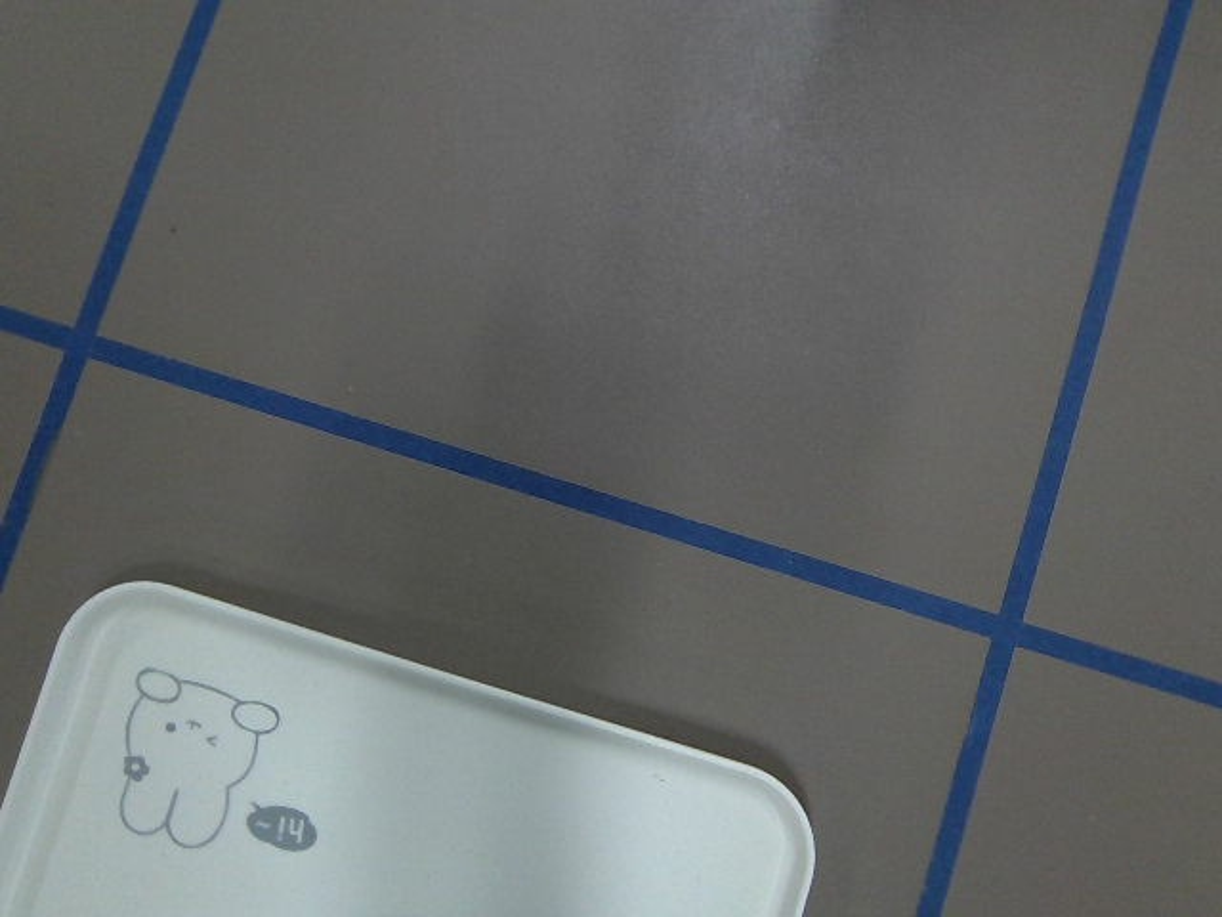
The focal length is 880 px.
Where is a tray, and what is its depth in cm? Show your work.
Position in the image: (422, 805)
Opposite edges: (23, 745), (757, 745)
Span in pixels = 757 - 23 = 734 px
Physical span ≈ 29.4 cm
Distance = focal length * physical span / span in pixels = 880 * 29.4 / 734 = 35.2 cm
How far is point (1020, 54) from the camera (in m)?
0.382
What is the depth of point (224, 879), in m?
0.350
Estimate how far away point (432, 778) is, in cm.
35.4
